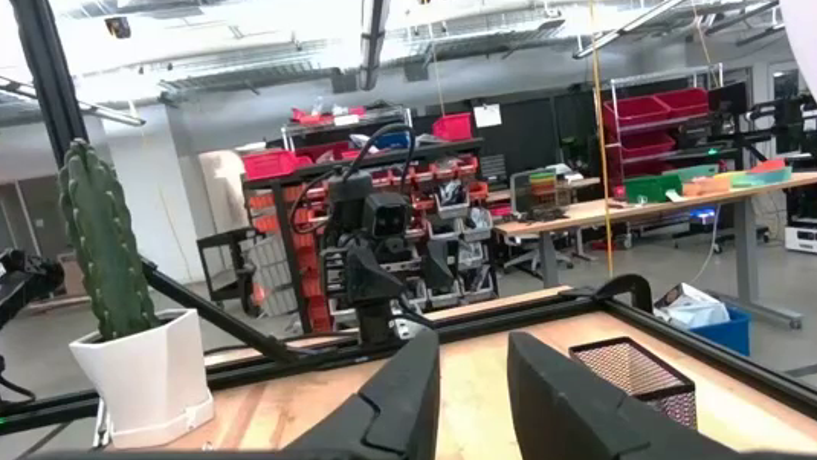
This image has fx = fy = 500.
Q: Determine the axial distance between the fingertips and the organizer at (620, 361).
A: 257 millimetres.
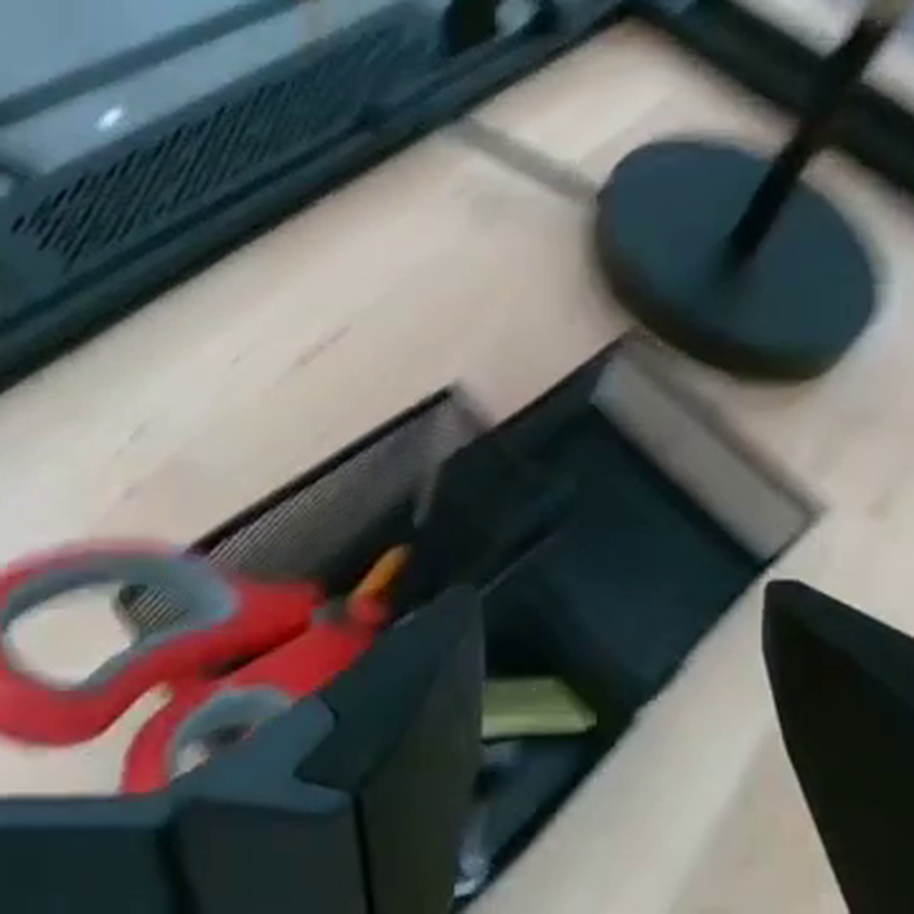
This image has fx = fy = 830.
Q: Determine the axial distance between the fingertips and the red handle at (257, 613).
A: 77 millimetres.
